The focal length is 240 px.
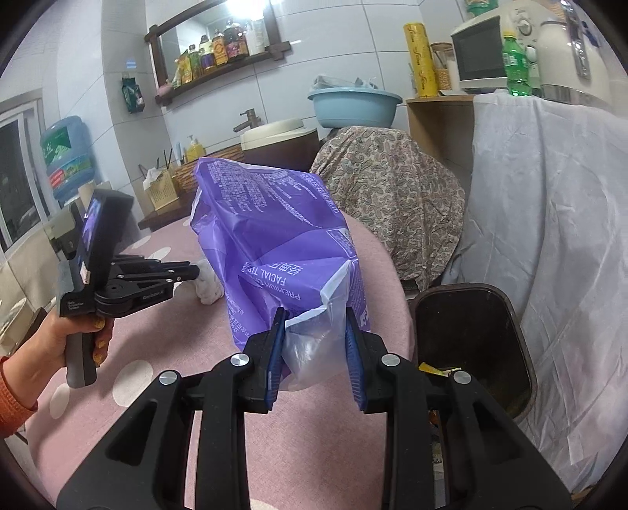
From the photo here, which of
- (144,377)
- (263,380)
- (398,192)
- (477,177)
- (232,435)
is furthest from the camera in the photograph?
(398,192)

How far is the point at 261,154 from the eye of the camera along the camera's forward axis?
694 millimetres

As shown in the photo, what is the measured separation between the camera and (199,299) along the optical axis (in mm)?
297

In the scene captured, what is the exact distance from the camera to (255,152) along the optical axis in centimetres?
69.8

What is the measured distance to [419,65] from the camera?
69.1 cm

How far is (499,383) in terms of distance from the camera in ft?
1.02

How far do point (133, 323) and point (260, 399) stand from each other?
33.6cm

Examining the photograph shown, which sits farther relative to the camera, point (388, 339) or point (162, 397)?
point (388, 339)

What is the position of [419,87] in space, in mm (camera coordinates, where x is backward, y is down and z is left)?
(-763, -696, -438)

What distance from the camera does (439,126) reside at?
0.97 meters

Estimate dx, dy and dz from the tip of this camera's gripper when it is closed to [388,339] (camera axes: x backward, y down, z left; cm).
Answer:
(-6.4, 3.8, -6.3)

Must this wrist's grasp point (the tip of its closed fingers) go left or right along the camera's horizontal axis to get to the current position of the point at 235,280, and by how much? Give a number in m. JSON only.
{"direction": "left", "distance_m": 0.047}

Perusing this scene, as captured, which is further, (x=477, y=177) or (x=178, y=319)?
(x=477, y=177)

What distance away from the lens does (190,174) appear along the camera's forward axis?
785 mm

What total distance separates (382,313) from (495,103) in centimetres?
52.8

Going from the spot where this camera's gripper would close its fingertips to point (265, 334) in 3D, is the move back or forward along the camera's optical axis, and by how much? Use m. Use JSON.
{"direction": "back", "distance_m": 0.033}

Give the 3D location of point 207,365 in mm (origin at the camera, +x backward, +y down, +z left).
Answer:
(-203, 111, 105)

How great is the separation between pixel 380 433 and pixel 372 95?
0.82 meters

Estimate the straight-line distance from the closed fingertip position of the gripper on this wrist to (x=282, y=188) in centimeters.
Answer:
8.7

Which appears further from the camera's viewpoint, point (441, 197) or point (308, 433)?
point (441, 197)

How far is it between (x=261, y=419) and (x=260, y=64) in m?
1.30

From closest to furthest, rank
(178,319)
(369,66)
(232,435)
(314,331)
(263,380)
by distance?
(232,435), (263,380), (314,331), (178,319), (369,66)

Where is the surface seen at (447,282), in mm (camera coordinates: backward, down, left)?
(-918, 124, -569)

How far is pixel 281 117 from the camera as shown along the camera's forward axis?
3.412 ft

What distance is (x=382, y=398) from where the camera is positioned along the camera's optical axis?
6.3cm

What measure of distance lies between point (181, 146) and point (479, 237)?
55.69 inches

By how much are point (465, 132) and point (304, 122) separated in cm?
75.1
